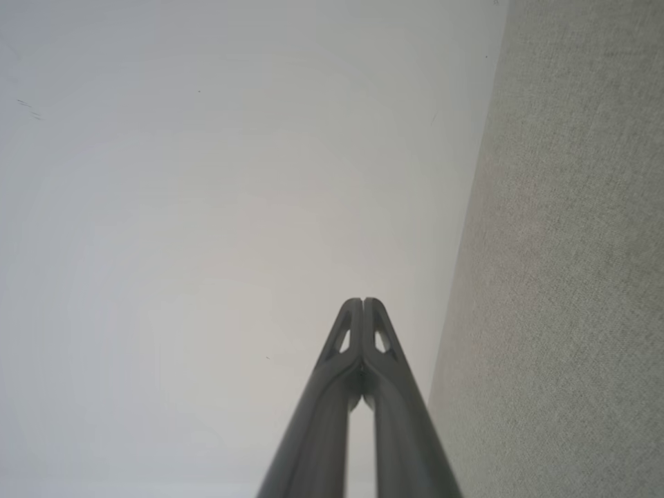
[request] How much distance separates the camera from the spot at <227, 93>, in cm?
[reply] 47.2
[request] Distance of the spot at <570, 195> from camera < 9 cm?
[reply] no
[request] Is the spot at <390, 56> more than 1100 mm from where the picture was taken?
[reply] no
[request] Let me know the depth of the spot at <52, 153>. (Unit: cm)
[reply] 49.6
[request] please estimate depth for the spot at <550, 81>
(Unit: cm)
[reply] 21.1
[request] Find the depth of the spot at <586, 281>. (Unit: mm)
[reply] 173
